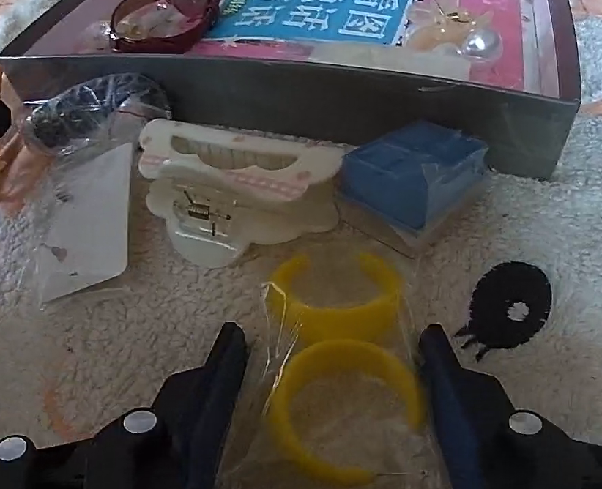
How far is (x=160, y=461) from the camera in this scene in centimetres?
7.2

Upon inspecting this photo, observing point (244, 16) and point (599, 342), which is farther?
point (244, 16)

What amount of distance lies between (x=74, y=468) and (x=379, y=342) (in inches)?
3.24

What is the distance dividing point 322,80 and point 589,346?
0.126 m

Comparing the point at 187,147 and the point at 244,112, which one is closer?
the point at 187,147

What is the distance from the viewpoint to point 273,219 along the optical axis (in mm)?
137

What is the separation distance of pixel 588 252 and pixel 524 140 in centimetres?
4.6

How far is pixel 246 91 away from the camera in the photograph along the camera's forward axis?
17.1 centimetres

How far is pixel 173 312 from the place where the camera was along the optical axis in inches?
5.38

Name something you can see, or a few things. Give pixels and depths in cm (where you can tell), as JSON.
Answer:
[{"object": "blue case", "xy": [413, 176], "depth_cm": 12.4}, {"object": "bag", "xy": [90, 105], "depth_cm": 17.4}, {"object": "pearl clip", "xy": [464, 39], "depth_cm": 17.4}, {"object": "bagged yellow bangles", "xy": [340, 363]}, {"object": "white earring card", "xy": [88, 220], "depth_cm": 15.0}, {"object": "black scrunchie", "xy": [512, 304], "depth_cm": 12.6}]

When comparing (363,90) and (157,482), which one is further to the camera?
(363,90)

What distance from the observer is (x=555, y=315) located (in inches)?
4.73

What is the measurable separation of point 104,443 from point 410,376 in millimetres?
74

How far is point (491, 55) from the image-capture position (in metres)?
0.179

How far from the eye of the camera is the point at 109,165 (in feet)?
0.545

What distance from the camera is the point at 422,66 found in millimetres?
167

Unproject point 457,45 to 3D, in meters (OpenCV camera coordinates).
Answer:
(0.068, -0.087, 0.175)

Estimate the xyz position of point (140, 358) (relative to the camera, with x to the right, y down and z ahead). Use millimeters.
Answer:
(-49, 35, 127)
